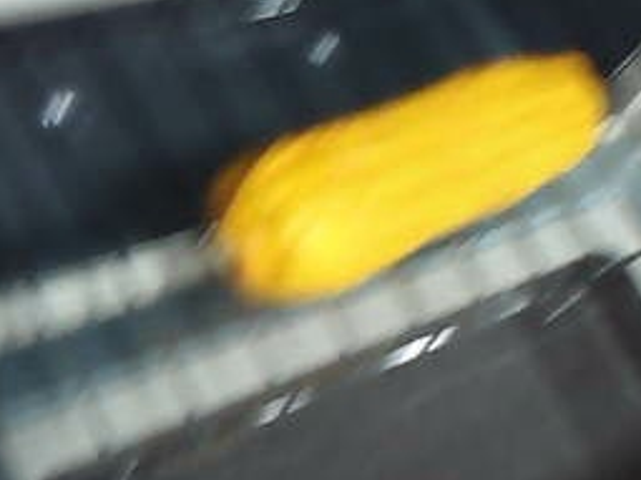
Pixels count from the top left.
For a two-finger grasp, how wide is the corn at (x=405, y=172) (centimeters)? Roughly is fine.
Approximately 4cm
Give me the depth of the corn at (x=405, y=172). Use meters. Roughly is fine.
Approximately 0.28m
